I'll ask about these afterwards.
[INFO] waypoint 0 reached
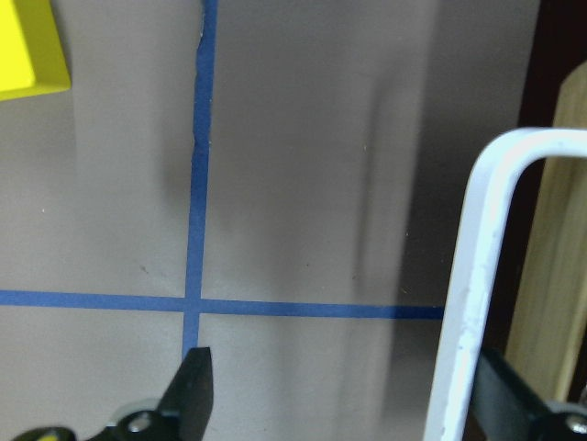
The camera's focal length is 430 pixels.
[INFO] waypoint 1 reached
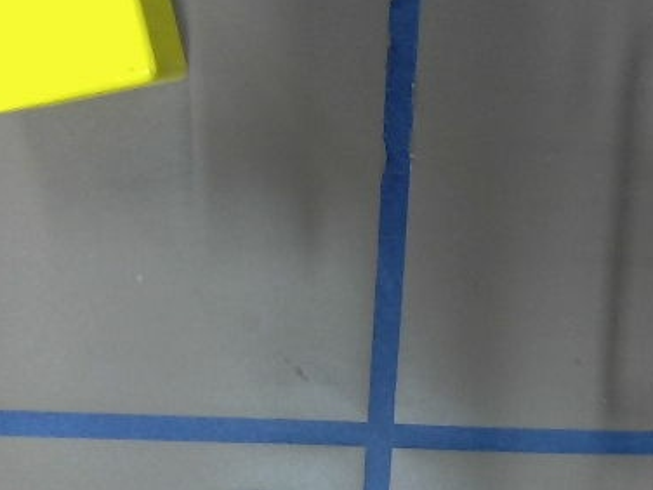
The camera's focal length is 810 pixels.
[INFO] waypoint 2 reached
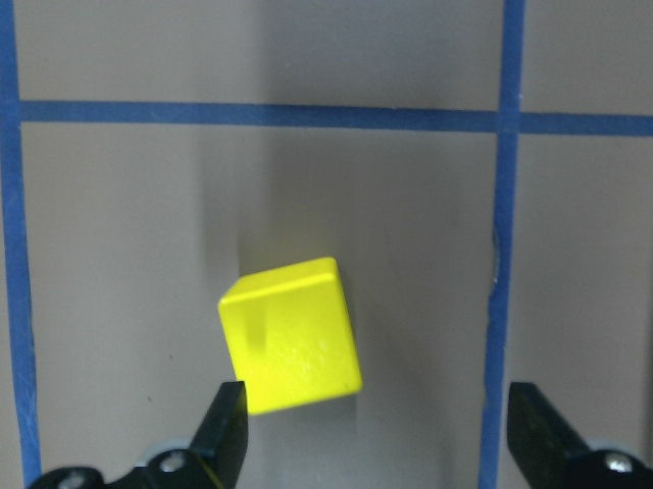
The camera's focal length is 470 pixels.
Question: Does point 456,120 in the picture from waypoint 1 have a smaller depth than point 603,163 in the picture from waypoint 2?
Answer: No

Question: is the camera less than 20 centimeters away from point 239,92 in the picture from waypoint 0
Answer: No

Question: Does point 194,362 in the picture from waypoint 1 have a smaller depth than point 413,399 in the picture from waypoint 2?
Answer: No

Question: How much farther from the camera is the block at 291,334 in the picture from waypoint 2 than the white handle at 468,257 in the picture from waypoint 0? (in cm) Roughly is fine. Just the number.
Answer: 4

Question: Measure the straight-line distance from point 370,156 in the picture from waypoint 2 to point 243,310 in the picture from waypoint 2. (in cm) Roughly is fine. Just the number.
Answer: 10

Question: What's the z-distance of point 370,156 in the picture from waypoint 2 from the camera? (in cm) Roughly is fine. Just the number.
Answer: 22

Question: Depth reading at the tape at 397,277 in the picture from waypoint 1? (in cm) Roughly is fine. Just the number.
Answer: 29

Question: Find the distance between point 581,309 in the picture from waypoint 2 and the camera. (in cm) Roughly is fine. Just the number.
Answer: 23

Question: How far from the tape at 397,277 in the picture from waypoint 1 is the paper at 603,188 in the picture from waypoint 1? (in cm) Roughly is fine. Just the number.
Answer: 8

